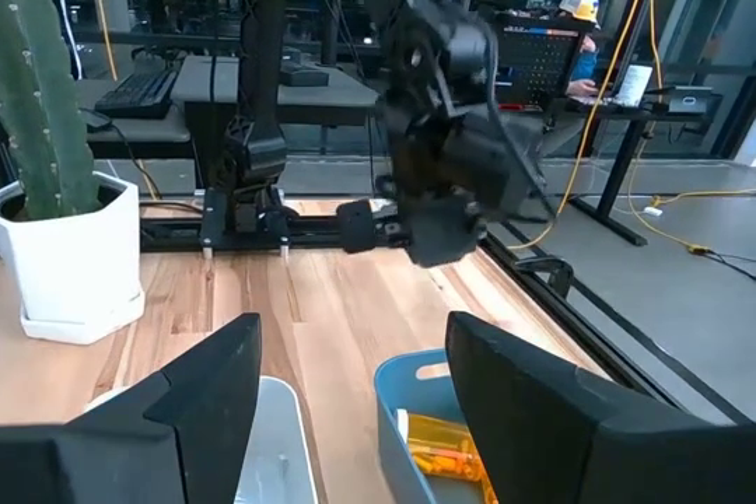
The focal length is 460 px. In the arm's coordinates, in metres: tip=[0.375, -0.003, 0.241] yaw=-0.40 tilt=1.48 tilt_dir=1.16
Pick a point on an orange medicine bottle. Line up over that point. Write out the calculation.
Orange medicine bottle: pixel (445, 457)
Going straight down, the gripper lands: below the picture
Offset right in the picture ≈ 0.101 m
Offset up in the picture ≈ 0.156 m
Picture right, in the arm's axes = (cos(yaw), sin(yaw)) = (cos(-0.40), sin(-0.40)) = (0.921, -0.389)
Picture up, in the arm's axes = (-sin(yaw), cos(yaw)) = (0.389, 0.921)
Move = offset right × picture right + offset up × picture up = 0.101 × (0.921, -0.389) + 0.156 × (0.389, 0.921) = (0.154, 0.104) m
Target = tip + move = (0.375, -0.003) + (0.154, 0.104) = (0.529, 0.101) m
Distance to move = √(0.154² + 0.104²) = 0.186 m
Lined up already (within 0.02 m)? 0.186 ≥ 0.02, so no
